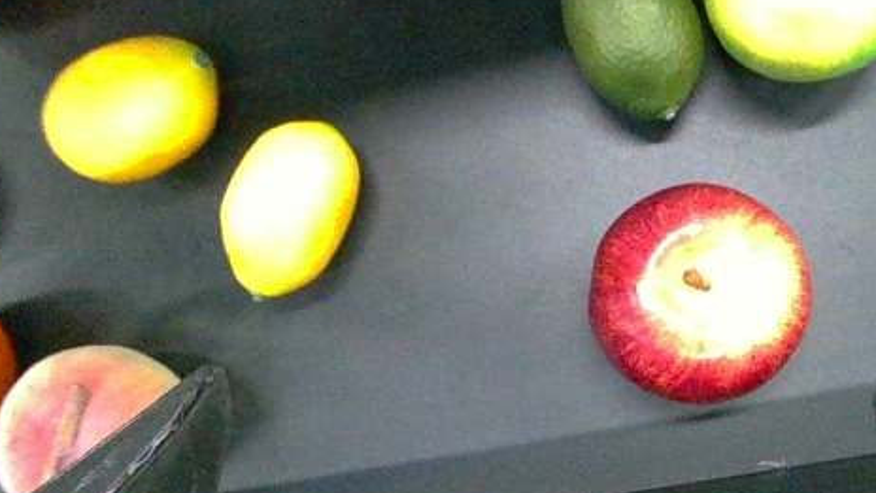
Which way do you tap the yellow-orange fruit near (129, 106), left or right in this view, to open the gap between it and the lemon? Left.
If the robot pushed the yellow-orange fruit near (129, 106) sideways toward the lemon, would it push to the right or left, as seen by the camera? Right.
